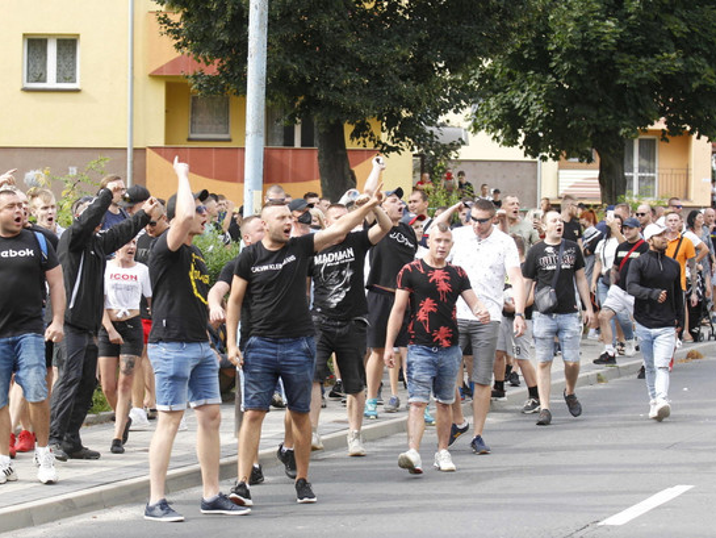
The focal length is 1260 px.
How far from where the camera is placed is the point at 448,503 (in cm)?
871

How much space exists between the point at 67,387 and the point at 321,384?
2214mm

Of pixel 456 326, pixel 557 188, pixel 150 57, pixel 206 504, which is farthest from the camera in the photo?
pixel 557 188

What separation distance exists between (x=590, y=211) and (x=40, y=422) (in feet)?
56.9

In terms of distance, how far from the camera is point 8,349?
893 centimetres

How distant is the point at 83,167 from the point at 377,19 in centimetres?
982

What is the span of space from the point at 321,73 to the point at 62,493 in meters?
15.1

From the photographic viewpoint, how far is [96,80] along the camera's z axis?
98.2 feet

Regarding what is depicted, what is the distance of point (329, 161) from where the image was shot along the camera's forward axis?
25.0 metres

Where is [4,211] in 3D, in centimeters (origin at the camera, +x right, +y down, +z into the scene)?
(-248, -41, 879)

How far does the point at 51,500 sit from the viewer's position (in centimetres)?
829

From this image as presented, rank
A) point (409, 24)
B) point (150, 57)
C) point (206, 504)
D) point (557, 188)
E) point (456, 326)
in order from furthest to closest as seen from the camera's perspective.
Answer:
point (557, 188), point (150, 57), point (409, 24), point (456, 326), point (206, 504)

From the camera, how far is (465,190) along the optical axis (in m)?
27.1

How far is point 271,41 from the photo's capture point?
71.7 ft

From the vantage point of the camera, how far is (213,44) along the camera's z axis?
2303 centimetres

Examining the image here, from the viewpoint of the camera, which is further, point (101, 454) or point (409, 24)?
point (409, 24)

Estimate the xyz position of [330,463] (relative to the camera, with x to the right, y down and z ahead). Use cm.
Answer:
(-23, 163, 1053)

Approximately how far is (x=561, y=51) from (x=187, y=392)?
24032 millimetres

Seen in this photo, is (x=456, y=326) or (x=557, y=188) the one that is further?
(x=557, y=188)

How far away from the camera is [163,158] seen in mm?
30091

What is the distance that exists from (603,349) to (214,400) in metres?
11.2

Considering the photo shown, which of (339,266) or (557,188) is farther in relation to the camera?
(557,188)

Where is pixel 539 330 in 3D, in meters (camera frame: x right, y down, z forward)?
(1.87, 0.64, 13.03)
